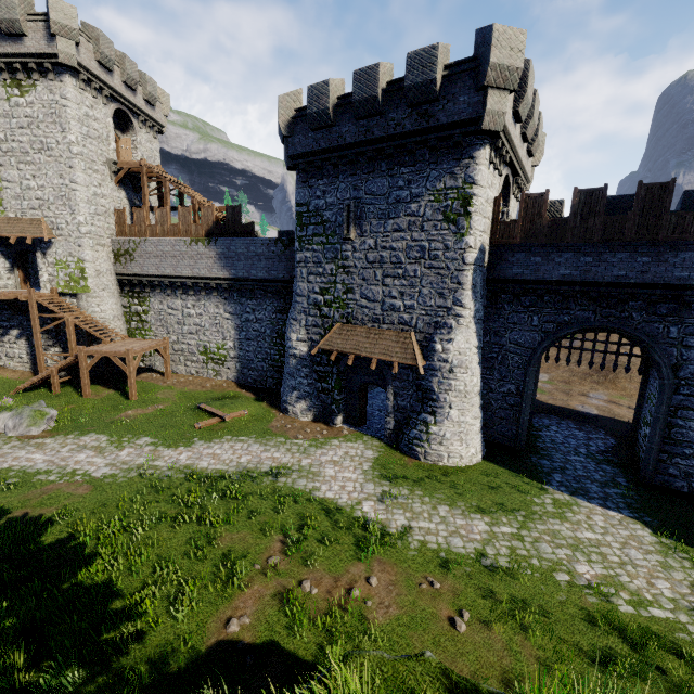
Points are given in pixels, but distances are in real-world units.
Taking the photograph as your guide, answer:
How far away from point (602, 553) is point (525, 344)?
890 cm

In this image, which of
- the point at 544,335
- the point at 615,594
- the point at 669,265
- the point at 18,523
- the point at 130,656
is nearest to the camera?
the point at 130,656

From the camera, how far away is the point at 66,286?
24.3 meters

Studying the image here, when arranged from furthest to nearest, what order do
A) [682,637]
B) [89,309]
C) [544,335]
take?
[89,309] → [544,335] → [682,637]

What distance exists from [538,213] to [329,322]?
1104cm

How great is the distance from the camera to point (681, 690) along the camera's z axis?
725 cm

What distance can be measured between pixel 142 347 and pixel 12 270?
504 inches

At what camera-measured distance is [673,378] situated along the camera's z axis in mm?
13992

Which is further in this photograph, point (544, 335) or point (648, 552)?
point (544, 335)

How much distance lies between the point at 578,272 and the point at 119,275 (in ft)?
97.0

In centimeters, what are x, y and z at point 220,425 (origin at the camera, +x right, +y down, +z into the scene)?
(-689, 429, 1894)

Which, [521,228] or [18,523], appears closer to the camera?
[18,523]

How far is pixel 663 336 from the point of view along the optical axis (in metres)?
14.1

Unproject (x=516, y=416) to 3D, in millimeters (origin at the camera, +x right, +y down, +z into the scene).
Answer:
(8582, 3537, 17547)

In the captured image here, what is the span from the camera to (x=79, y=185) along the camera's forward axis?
23.0 m

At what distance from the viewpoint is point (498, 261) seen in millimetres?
16500

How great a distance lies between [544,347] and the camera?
53.2 ft

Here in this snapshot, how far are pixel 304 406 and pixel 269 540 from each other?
379 inches

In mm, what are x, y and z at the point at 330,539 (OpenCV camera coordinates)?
(-538, 6167, 11117)

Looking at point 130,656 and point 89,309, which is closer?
point 130,656

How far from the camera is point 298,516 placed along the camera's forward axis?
477 inches

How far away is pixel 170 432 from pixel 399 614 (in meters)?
14.3

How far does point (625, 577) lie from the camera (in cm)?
1007
